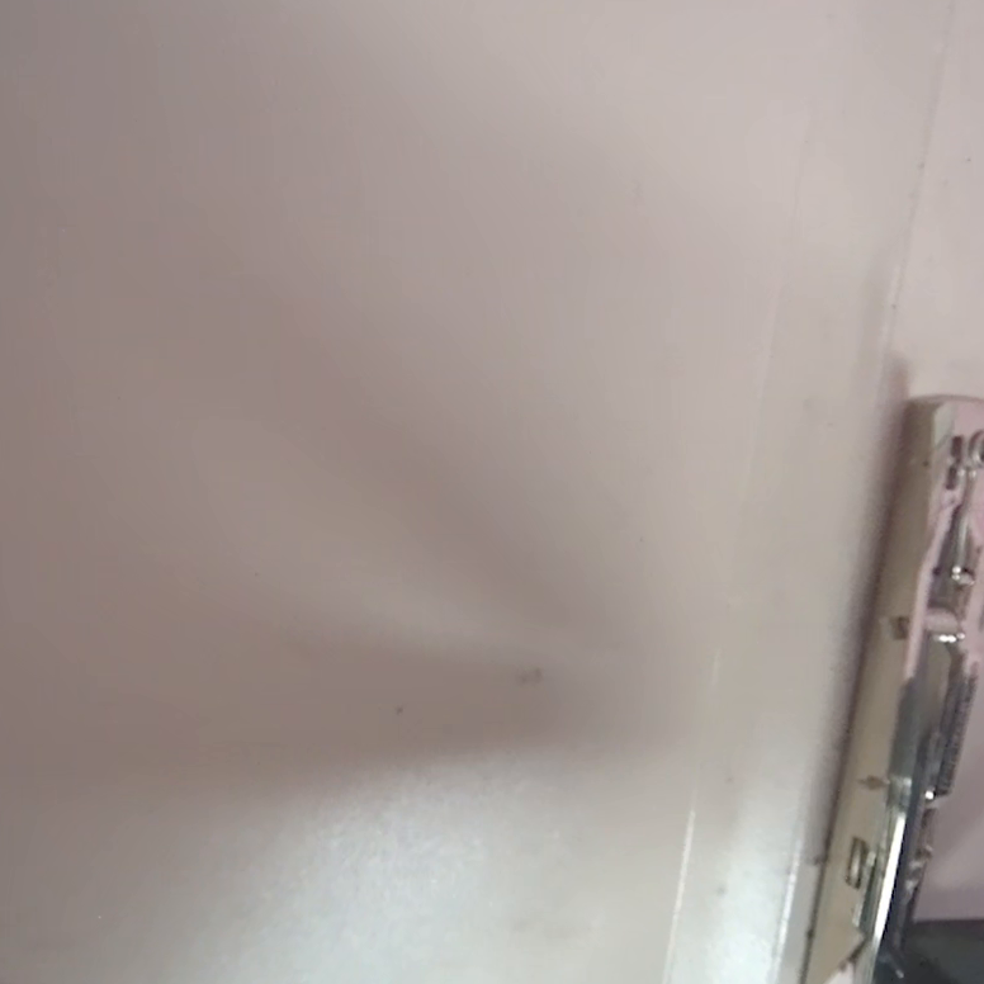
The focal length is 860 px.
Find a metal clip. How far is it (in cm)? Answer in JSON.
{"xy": [959, 462], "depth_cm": 12.0}
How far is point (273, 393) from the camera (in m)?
0.080
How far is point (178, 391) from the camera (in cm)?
7.6
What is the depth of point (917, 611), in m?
0.123
